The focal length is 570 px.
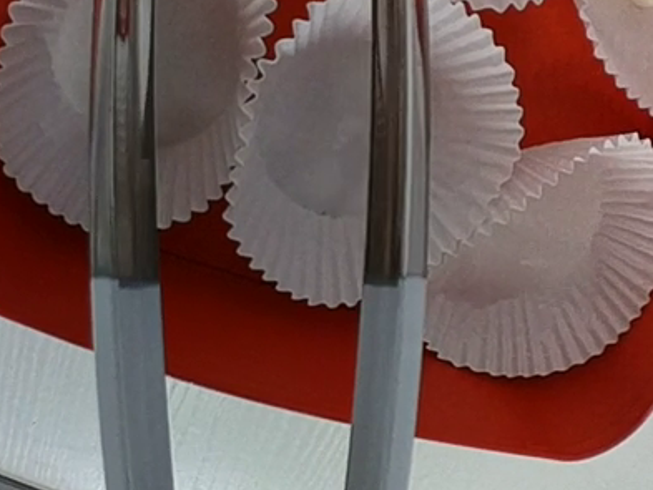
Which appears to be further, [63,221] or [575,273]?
[575,273]

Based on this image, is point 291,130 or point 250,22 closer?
point 250,22

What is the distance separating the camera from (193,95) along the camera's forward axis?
0.426 feet

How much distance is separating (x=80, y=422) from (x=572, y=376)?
16.9cm

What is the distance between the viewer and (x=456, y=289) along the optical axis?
0.172m

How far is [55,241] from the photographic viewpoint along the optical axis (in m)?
0.130

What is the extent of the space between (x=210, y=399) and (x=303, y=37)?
12.6cm

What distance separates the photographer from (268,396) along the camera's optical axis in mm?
121

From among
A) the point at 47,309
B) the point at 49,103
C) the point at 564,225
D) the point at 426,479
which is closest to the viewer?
the point at 47,309

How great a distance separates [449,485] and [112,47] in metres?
0.218

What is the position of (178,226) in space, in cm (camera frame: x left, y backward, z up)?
(4.1, -15.6, 0.5)

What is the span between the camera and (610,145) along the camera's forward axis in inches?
5.15

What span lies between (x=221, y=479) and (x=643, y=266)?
0.166m

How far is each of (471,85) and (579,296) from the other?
0.076 metres

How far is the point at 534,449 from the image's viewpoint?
13.7 centimetres

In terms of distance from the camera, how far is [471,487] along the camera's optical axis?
22.2cm

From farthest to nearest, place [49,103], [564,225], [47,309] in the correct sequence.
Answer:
[564,225], [49,103], [47,309]

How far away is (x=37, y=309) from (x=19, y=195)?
3.5cm

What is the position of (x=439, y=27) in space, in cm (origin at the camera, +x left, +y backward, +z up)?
(-2.8, -12.7, 5.1)

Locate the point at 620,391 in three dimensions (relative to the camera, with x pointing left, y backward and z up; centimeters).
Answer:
(-8.4, -14.6, -4.2)

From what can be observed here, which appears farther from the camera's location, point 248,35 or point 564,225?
point 564,225

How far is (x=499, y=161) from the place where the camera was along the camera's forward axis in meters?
0.138

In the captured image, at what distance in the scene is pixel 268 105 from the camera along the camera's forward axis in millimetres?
125
